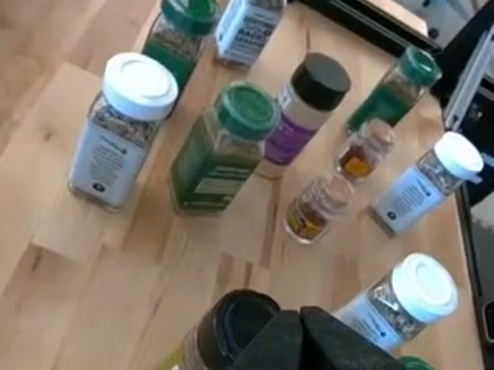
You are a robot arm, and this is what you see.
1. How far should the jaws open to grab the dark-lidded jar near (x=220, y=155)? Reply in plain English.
Just about 54 millimetres.
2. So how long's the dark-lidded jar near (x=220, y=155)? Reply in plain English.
About 112 millimetres.
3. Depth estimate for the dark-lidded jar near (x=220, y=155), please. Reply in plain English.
Its depth is about 342 millimetres.
